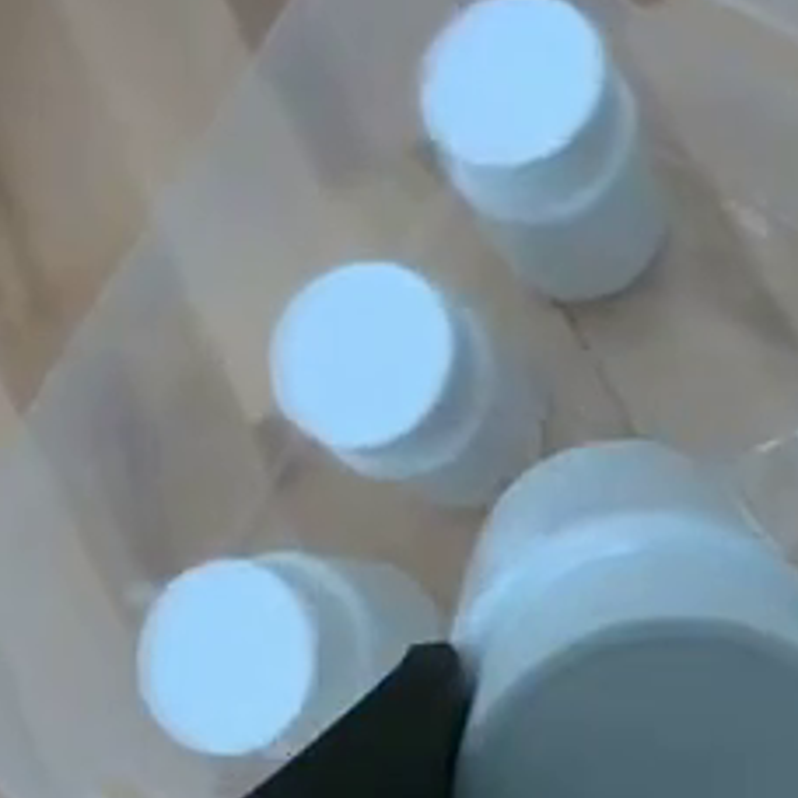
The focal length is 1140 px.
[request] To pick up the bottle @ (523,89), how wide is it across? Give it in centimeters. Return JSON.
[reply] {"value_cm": 3.9}
